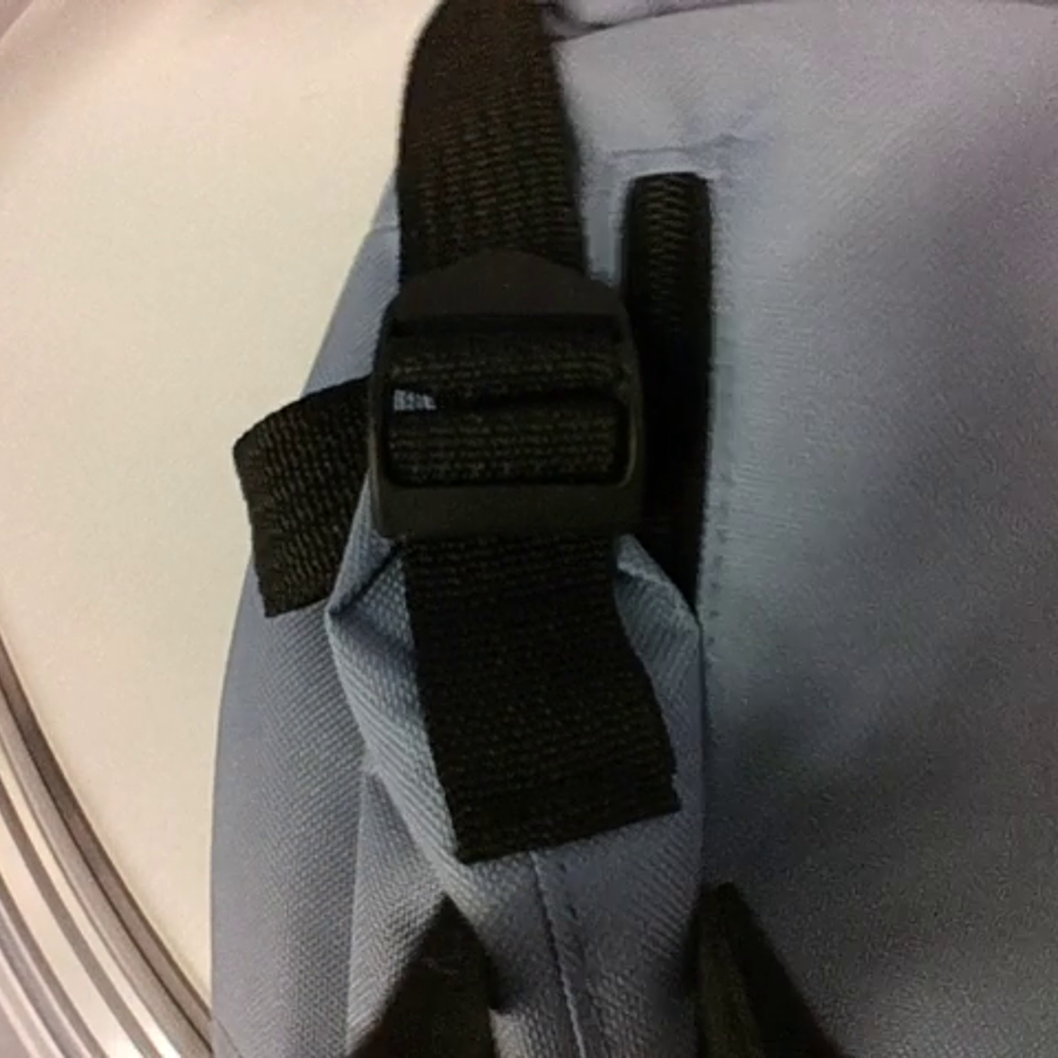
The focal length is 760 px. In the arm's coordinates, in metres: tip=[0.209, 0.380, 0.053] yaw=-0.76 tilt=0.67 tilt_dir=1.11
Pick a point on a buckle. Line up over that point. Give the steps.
Buckle: at (499, 417)
Going straight down, the gripper lands at: (638, 905)
Gap right in the picture ≈ -0.019 m
Gap up in the picture ≈ 0.070 m
Picture right, in the arm's axes = (cos(yaw), sin(yaw)) = (cos(-0.76), sin(-0.76)) = (0.725, -0.689)
Picture up, in the arm's axes = (-sin(yaw), cos(yaw)) = (0.689, 0.725)
Move = gap right × picture right + gap up × picture up = -0.019 × (0.725, -0.689) + 0.070 × (0.689, 0.725) = (0.034, 0.064) m
Goal = tip + move = (0.209, 0.380) + (0.034, 0.064) = (0.243, 0.444) m
Distance to move = √(0.034² + 0.064²) = 0.072 m
Lined up already (within 0.02 m)? 0.072 ≥ 0.02, so no
